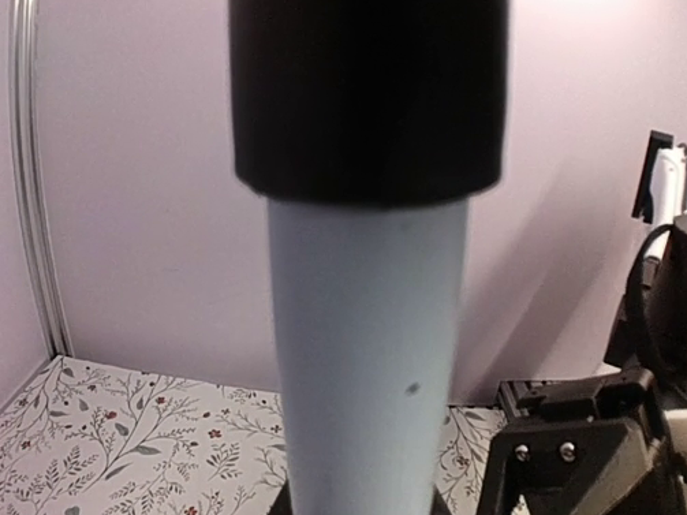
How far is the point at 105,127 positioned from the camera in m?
0.565

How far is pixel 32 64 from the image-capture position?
528 millimetres

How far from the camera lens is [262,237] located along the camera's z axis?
1.994ft

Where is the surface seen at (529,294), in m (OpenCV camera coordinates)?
(0.263, 0.052, 0.625)

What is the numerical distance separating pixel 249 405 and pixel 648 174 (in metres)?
0.559

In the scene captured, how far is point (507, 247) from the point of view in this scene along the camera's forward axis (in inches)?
23.71

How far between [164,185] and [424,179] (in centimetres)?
60.9

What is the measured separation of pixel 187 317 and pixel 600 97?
0.652 metres

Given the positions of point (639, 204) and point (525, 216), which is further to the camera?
point (525, 216)

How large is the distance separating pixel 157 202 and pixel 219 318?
18.8 cm

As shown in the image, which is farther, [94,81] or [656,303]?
[94,81]

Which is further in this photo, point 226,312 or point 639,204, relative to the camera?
point 226,312

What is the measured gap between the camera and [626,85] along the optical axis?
0.509m

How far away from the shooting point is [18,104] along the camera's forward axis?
530mm

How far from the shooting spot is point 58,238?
630 mm

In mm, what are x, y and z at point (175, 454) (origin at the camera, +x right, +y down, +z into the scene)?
(-204, 237, 506)

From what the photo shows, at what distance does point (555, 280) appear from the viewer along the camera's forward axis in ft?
2.019

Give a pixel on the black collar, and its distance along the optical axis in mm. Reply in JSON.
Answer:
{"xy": [368, 67], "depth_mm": 38}
